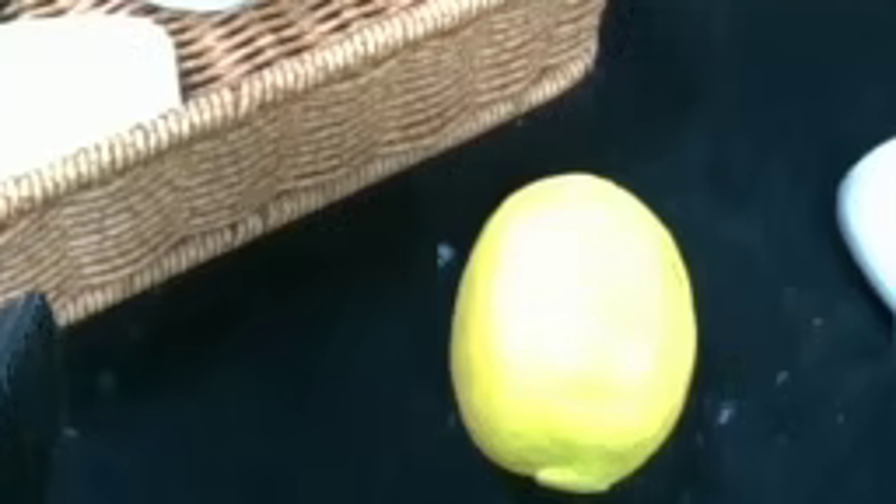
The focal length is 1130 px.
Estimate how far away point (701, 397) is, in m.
0.32
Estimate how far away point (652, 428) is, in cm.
26.8
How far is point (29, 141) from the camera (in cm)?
29.4
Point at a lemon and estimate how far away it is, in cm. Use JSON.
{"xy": [575, 316], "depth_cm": 26.3}
